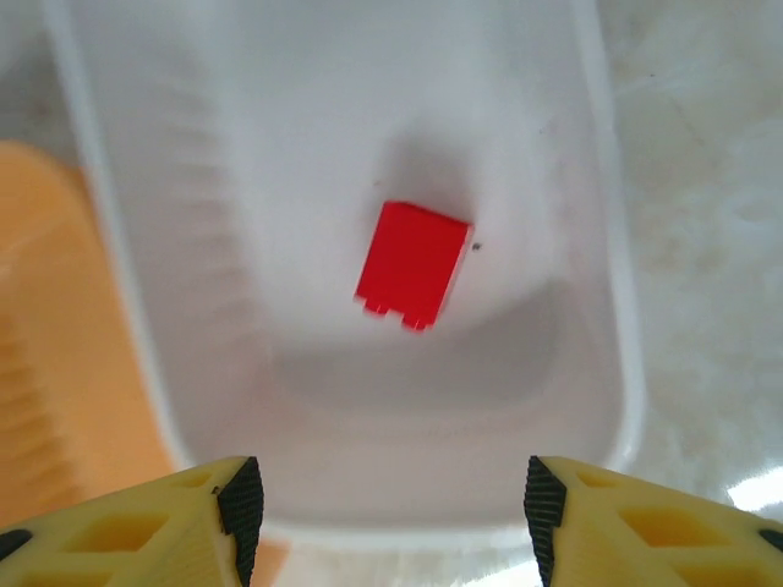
Input: Along the hand's own axes, what displacement gets it to the red brick seen at (412, 264), in centimeters?
Output: Right 0.7 centimeters, up 0.7 centimeters, forward 9.4 centimeters
Input: Advance the TCP 3.7 centimeters along its approach direction: would it remain short of the white tub seen at (618, 281)?
Output: Yes
Input: the move, not forward, that aims the claw at the white tub seen at (618, 281), in centimeters?
Output: Right 6.1 centimeters, up 2.0 centimeters
